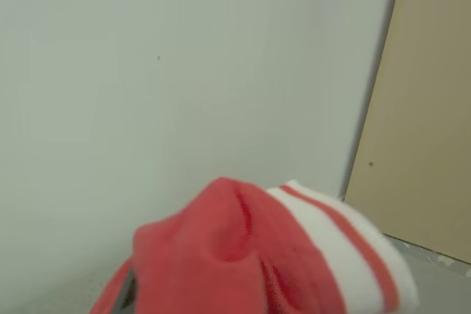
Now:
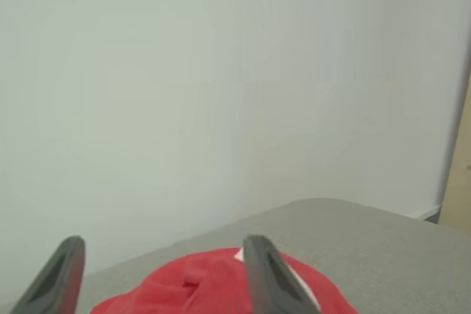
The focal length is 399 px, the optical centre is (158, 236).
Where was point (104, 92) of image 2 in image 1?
out of view
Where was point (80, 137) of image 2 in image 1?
out of view
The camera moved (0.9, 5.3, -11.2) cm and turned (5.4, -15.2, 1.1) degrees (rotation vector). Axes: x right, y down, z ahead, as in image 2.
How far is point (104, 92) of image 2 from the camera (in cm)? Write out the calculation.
Same point in image 1: out of view, so can't triangulate
Depth by eye ≈ 57.0 cm
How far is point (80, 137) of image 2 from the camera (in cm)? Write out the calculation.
Same point in image 1: out of view, so can't triangulate
Depth by eye ≈ 57.0 cm
